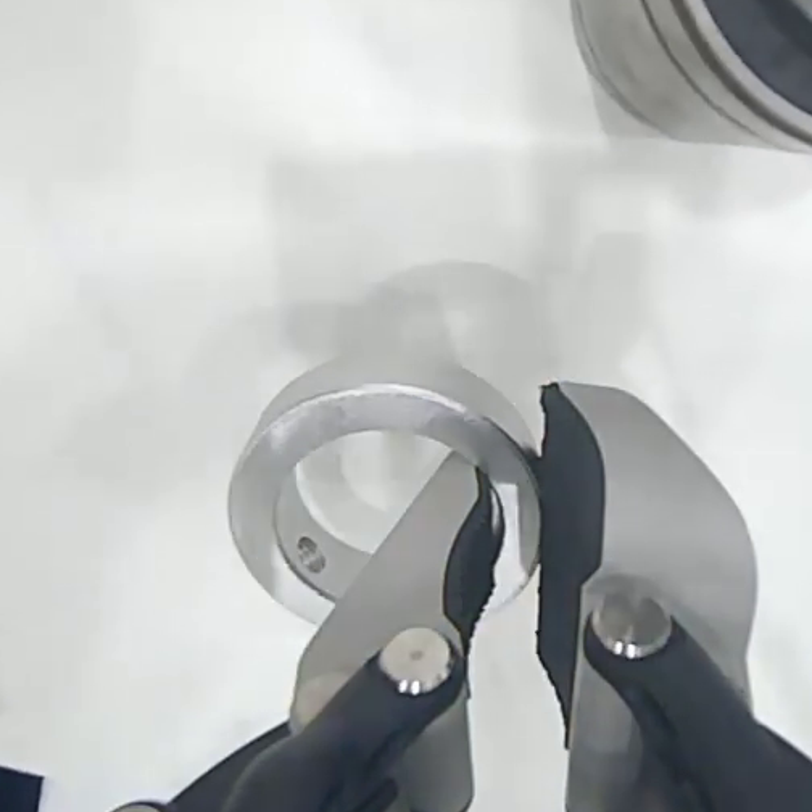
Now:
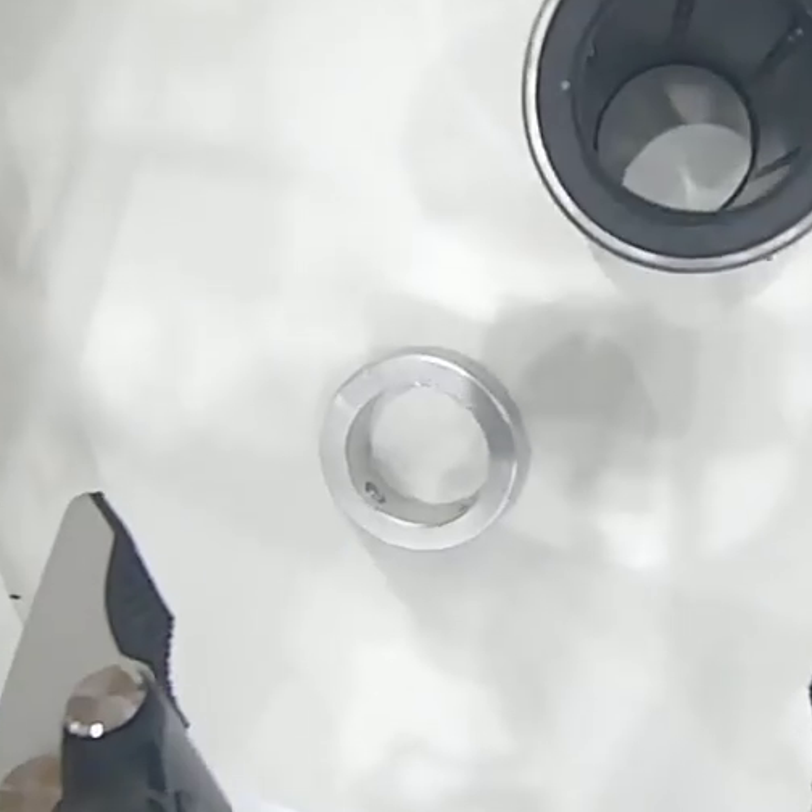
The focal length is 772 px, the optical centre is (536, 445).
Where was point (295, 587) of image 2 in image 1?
[182, 555]
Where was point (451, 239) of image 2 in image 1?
[407, 89]
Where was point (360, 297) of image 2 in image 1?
[270, 166]
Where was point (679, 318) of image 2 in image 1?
[707, 219]
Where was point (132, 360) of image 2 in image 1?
out of view
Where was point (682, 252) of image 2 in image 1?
out of view
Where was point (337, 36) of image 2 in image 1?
out of view
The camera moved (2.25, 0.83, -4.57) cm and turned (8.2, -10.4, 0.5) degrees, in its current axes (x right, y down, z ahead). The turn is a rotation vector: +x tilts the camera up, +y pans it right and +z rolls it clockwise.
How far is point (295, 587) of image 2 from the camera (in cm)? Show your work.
Same point in image 1: (182, 555)
Lens distortion: small
Corrected for the turn = (182, 555) rotated by (-8.2, 10.4, -0.5) degrees = (334, 663)
Parallax in y = 663 − 587 = 76 px
Pixels from centre = 663 − 445 = 218 px
Depth = (focal length × move down − pixels from centre × move ahead) ÷ parallax = (772 × 0.83 − 218 × (-4.57)) ÷ 76 = (640.76 − (-996.26)) ÷ 76 = 1637.02 ÷ 76 = 21.5 cm
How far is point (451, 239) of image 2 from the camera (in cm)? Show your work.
Same point in image 1: (407, 89)
Lens distortion: small
Corrected for the turn = (407, 89) rotated by (-8.2, 10.4, -0.5) degrees = (549, 220)
Parallax in x = 549 − 451 = 98 px
Pixels from centre = 549 − 536 = 13 px
Depth = (focal length × move right − pixels from centre × move ahead) ÷ parallax = (772 × 2.25 − 13 × (-4.57)) ÷ 98 = (1737 − (-59.41)) ÷ 98 = 1796.41 ÷ 98 = 18.3 cm
